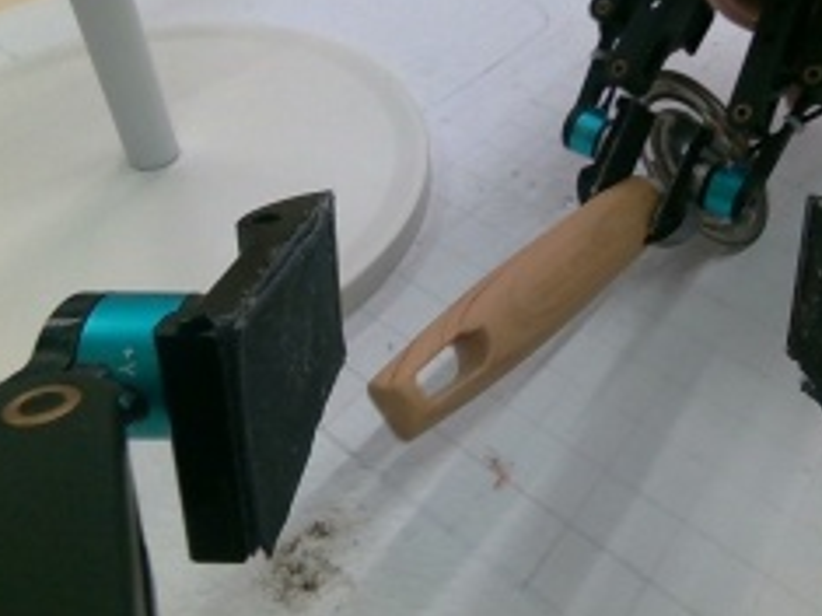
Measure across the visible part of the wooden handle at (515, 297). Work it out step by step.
Real span ≈ 2.3 cm
Endpoints: (493, 269), (548, 338)
Apparent span = √((548 - 493)² + (338 - 269)²) = 88 px
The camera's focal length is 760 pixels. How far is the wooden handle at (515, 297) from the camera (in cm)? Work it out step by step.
Depth = focal length × real span / apparent span = 760 × 2.3 / 88 = 19.9 cm
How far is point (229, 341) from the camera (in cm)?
7.0
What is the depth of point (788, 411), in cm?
22.6
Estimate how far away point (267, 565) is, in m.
0.19
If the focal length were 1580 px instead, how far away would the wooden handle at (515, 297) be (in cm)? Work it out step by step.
Depth = focal length × real span / apparent span = 1580 × 2.3 / 88 = 41.3 cm
